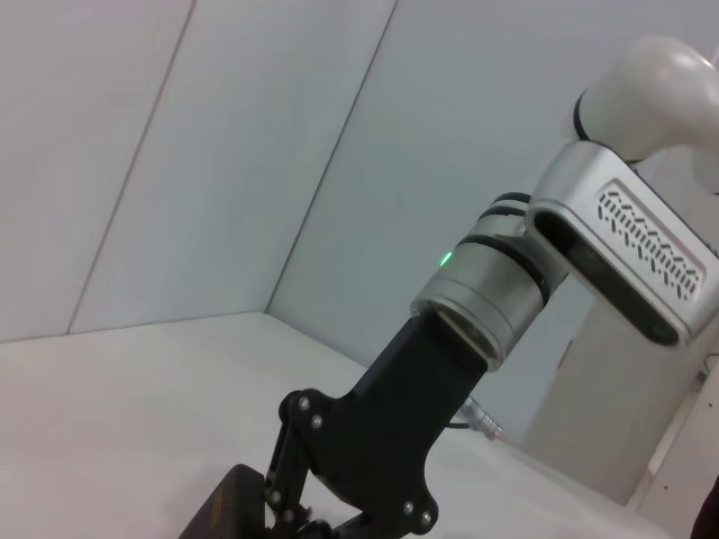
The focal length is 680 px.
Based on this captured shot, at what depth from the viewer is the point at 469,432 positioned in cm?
83.4

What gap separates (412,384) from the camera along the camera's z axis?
352mm

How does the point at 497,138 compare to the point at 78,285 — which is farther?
the point at 497,138

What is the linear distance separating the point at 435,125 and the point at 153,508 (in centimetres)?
60.6

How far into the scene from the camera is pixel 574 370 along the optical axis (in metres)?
1.740

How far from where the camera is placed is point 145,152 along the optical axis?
1.873 ft

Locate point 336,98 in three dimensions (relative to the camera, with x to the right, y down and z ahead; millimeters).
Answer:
(-19, -217, 848)

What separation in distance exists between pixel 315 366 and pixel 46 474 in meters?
0.432

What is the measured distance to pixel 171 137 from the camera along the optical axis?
0.594 m

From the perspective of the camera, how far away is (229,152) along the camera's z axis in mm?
685

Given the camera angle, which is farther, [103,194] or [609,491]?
[609,491]

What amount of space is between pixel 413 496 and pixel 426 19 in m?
0.690

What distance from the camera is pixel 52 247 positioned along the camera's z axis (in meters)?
0.524

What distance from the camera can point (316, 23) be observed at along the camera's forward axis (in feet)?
2.401

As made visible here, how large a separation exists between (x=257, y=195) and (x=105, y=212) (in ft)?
0.791

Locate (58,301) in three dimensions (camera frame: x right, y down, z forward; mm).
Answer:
(-237, 23, 559)

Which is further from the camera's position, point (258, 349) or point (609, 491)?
point (609, 491)
